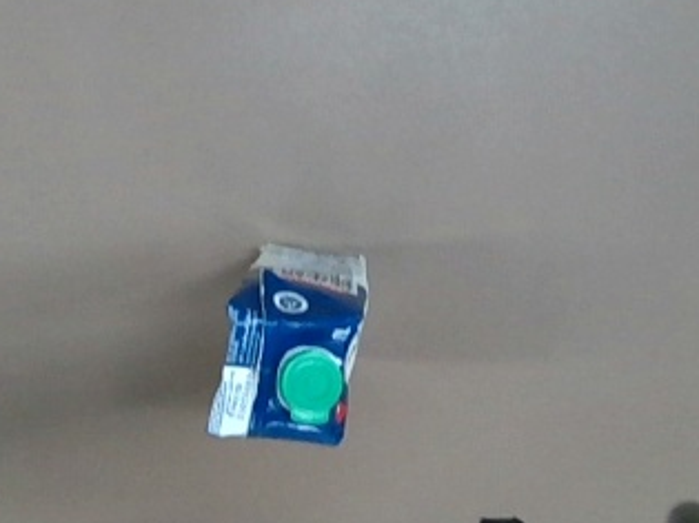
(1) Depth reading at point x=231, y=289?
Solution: Approx. 24.3 in
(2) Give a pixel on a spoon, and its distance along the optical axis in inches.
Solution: Not in this picture
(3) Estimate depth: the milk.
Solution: Approx. 16.5 in
